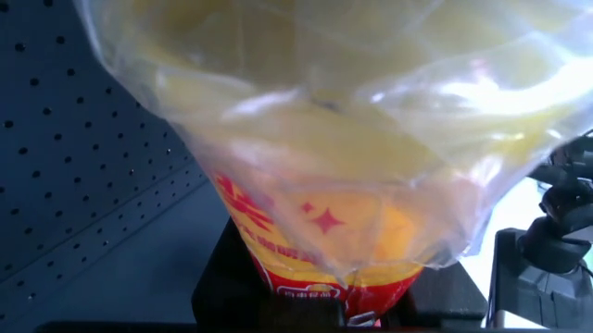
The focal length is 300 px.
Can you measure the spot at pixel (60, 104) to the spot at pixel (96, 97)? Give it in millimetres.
35
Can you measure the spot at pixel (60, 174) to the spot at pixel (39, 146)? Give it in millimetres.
42
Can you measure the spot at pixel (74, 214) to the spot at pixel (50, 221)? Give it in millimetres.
25
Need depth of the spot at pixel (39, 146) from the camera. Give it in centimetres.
31.1
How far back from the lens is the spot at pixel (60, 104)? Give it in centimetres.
30.8
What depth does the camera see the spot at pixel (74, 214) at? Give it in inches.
14.8
